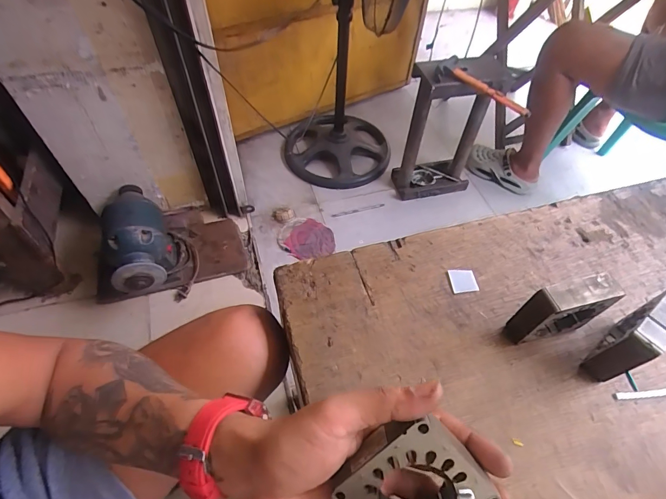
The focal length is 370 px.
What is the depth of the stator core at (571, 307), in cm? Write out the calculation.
Edges: (503, 329), (625, 294)
Real span ≈ 11.5 cm
Span in the image = √((625 - 503)² + (329 - 294)²) = 127 px
Depth = focal length · real span / span in the image = 370 · 11.5 / 127 = 33.5 cm
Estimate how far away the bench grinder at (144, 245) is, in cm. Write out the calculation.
Edges: (134, 185), (134, 292)
Real span ≈ 26.2 cm
Span in the image = 292 - 185 = 107 px
Depth = focal length · real span / span in the image = 370 · 26.2 / 107 = 90.6 cm
